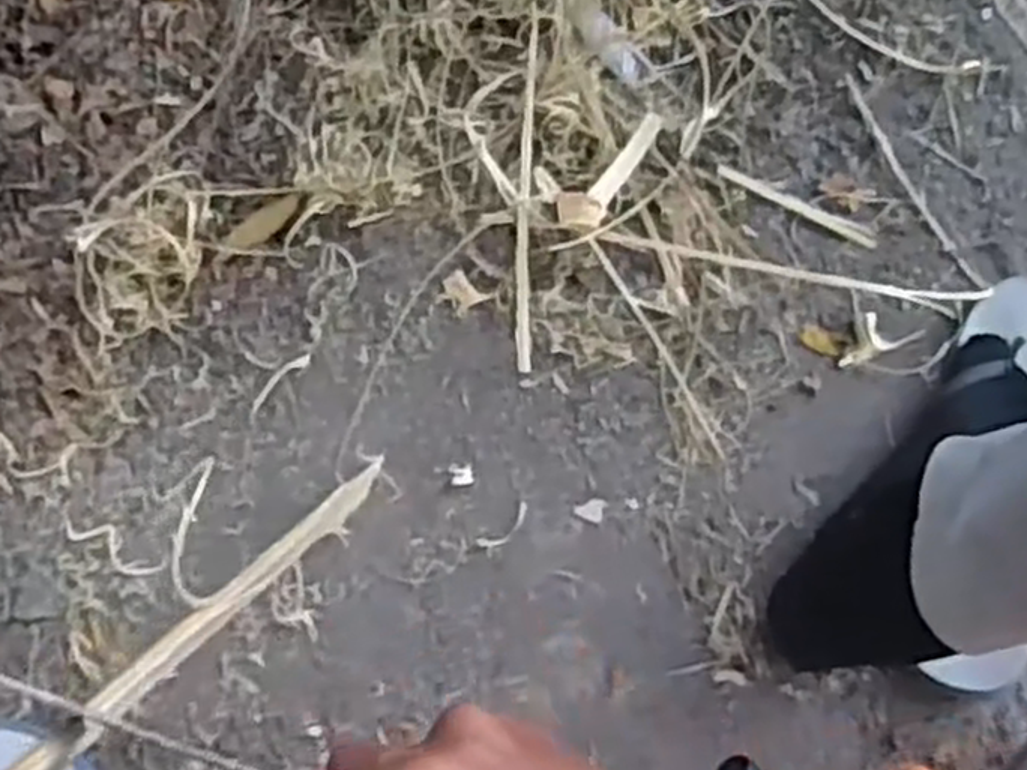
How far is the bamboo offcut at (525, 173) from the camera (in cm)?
73.0
